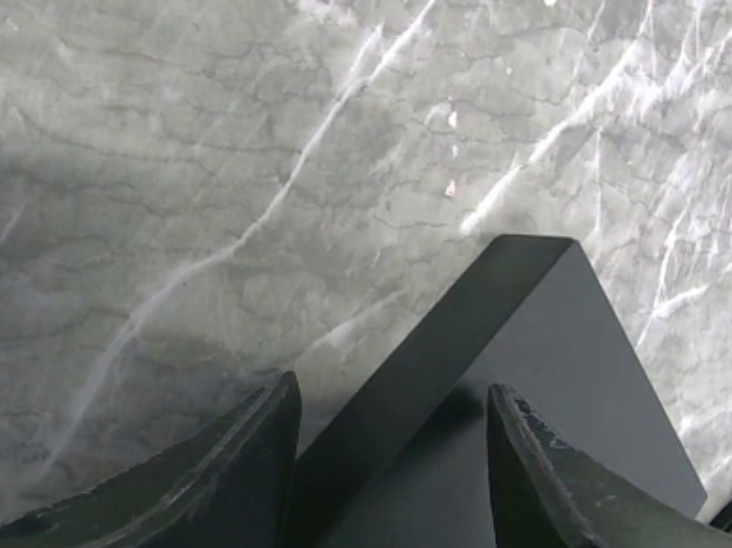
Seen from the camera, pixel (x=524, y=273) lies at a depth of 17cm.
The estimated depth of pixel (x=425, y=229) from the camera is 17cm.
The camera is separated from pixel (x=365, y=402) by 16cm.
